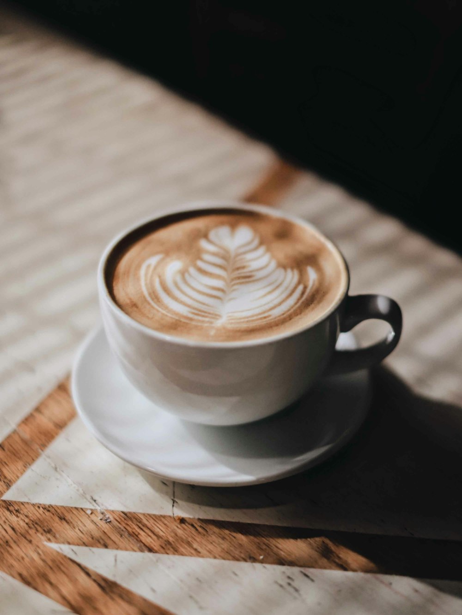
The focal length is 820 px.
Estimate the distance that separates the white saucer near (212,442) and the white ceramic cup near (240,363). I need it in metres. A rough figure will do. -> approximately 0.05 m
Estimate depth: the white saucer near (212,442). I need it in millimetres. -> approximately 370 mm
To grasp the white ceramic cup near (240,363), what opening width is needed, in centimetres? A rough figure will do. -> approximately 12 cm
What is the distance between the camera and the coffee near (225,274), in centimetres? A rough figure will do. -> approximately 39 cm
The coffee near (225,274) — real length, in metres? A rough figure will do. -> approximately 0.11 m
